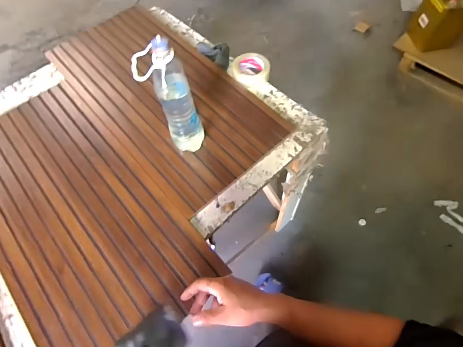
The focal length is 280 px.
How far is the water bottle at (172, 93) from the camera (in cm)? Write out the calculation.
Edges: (144, 48), (201, 146)
Real size ≈ 24.4 cm
Apparent size = √((201 - 144)² + (146 - 48)²) = 113 px
Depth = focal length × real size / apparent size = 280 × 24.4 / 113 = 60.5 cm
